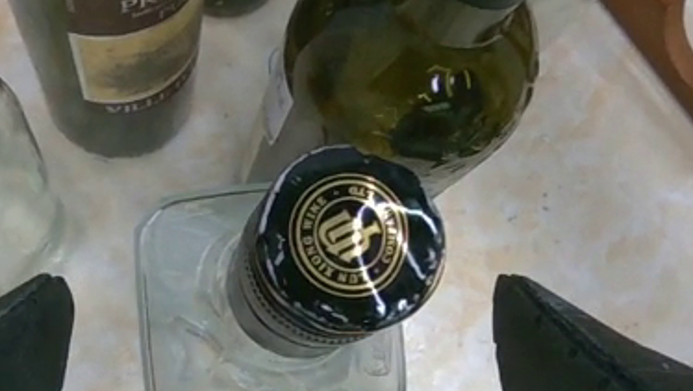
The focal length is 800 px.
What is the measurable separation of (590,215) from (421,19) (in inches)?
10.95

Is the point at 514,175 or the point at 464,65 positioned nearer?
the point at 464,65

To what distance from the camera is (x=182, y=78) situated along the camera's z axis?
13.12 inches

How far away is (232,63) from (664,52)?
0.788ft

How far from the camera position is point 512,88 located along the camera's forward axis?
0.220m

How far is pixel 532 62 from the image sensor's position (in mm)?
225

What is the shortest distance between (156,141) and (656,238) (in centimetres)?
27.3

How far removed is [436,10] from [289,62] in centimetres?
5.8

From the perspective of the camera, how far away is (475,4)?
0.182 meters

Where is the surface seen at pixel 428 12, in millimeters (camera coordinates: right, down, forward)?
(19, -44, 192)

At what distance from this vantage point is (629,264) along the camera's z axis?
442mm

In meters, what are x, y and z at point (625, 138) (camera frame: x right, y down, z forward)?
(0.155, -0.032, 0.462)

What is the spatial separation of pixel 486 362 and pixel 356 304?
1.014 feet

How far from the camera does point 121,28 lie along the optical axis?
0.257 metres

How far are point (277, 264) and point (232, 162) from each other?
297mm

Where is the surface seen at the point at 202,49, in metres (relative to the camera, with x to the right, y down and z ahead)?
(-0.077, -0.078, 0.420)

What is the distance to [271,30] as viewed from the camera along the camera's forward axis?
0.433m

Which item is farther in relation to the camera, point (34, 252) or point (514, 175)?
point (514, 175)

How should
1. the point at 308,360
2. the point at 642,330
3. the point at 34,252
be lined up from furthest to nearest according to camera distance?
the point at 642,330
the point at 34,252
the point at 308,360

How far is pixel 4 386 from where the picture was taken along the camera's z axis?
11.1 centimetres

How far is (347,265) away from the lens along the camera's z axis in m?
0.116

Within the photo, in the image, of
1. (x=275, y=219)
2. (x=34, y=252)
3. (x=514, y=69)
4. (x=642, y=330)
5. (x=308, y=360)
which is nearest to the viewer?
(x=275, y=219)

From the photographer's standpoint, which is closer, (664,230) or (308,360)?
(308,360)
